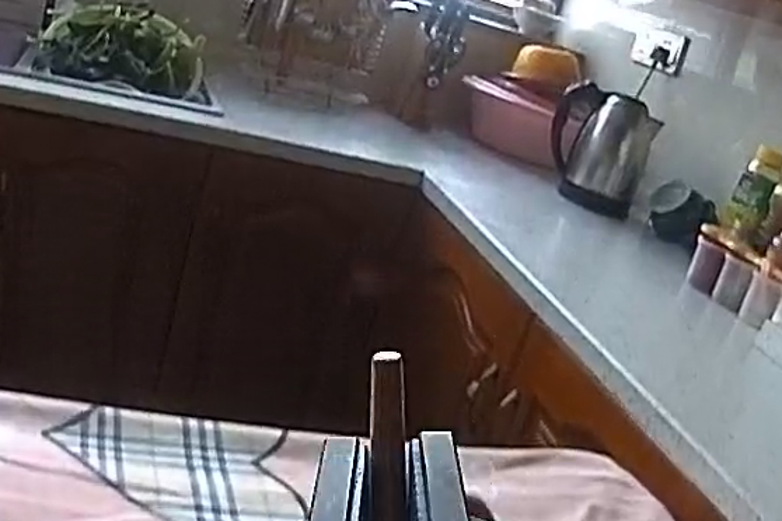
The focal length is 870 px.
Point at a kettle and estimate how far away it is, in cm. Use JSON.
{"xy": [601, 170], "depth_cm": 159.7}
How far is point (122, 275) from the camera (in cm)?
140.6
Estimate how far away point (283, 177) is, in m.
1.416
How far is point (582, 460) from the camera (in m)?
0.773
